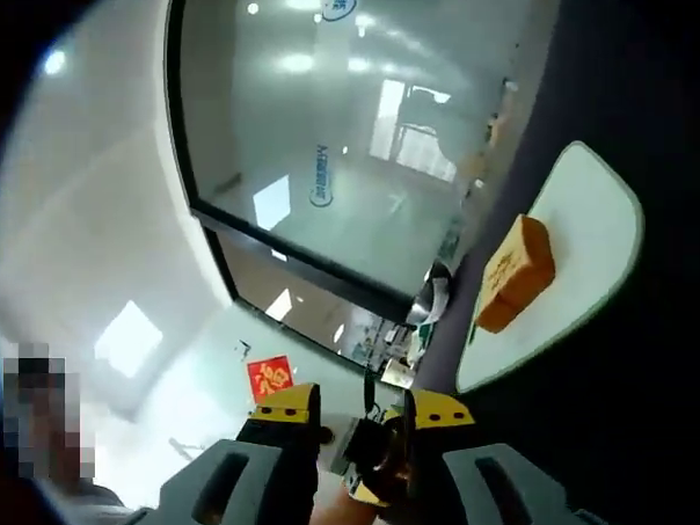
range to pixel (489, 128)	0.412 meters
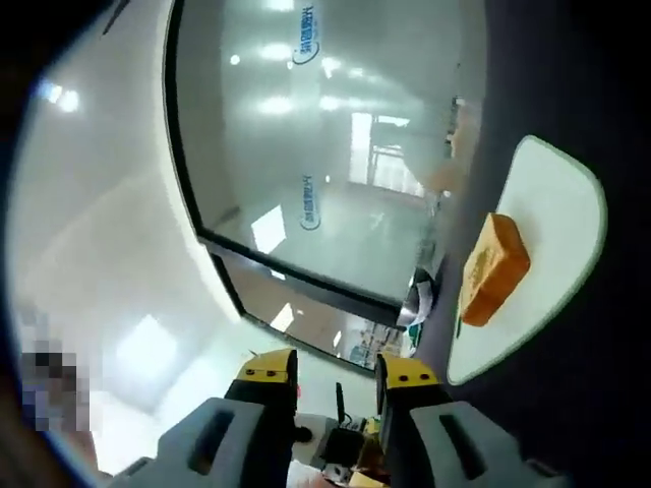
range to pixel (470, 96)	0.379 meters
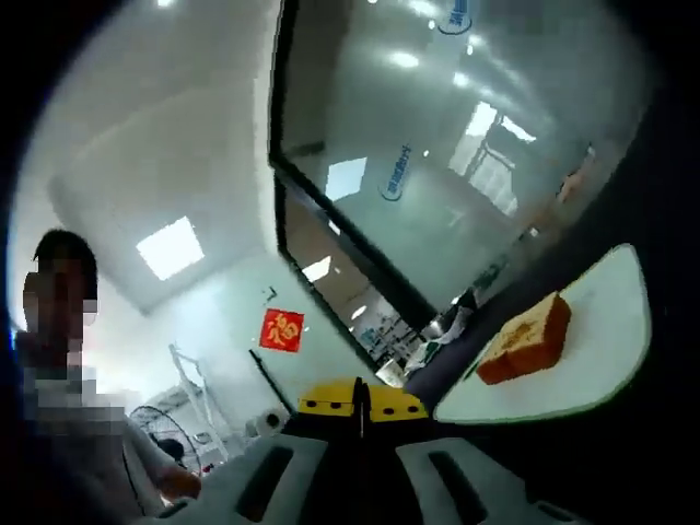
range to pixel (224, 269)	1.313 meters
